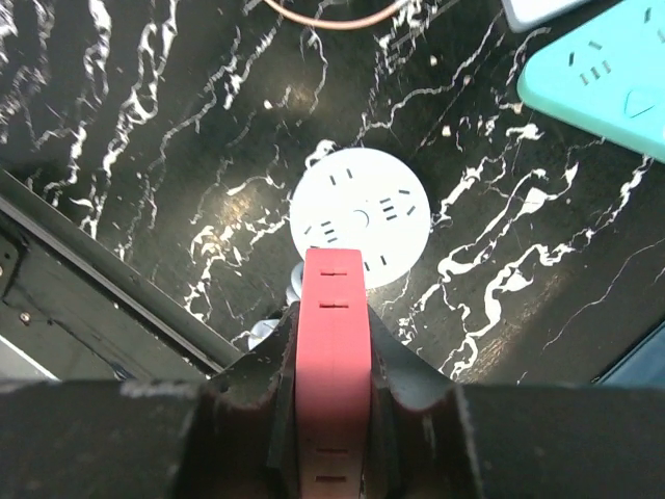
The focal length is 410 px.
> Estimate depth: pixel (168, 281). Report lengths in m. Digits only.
0.373
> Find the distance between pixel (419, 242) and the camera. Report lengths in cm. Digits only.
28.5
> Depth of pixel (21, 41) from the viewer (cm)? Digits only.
34.4
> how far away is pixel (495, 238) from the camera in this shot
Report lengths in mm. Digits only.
303
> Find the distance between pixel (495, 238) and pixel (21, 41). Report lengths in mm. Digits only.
425
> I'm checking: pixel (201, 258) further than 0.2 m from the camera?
Yes.
